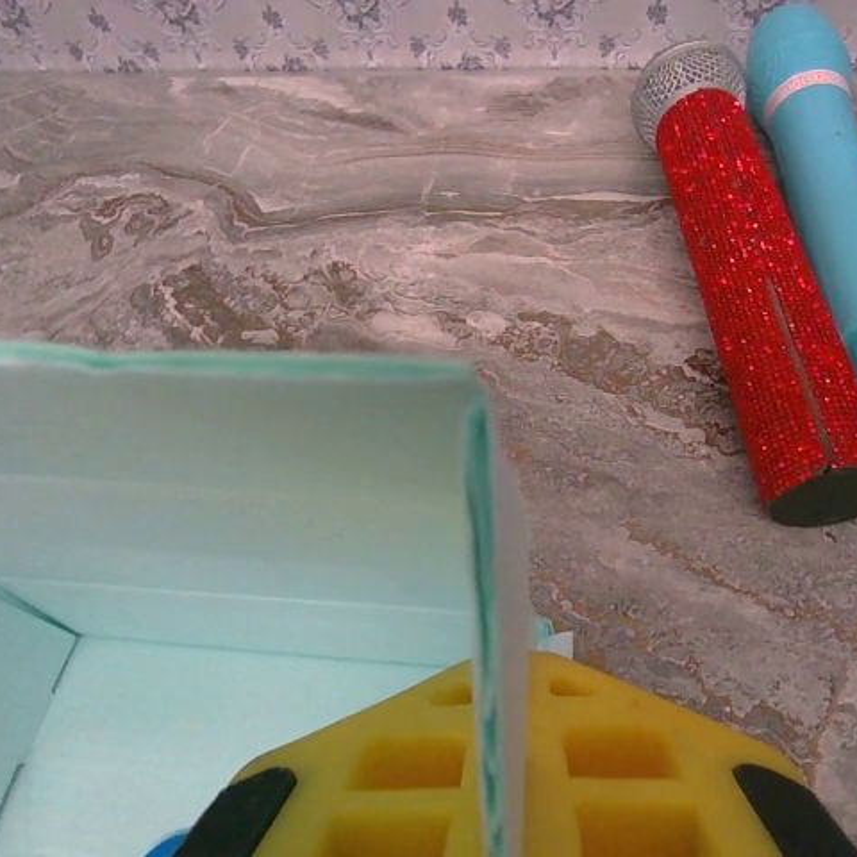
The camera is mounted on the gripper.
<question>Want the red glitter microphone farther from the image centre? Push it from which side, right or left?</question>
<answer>left</answer>
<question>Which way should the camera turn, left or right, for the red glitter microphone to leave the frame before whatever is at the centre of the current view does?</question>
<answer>left</answer>
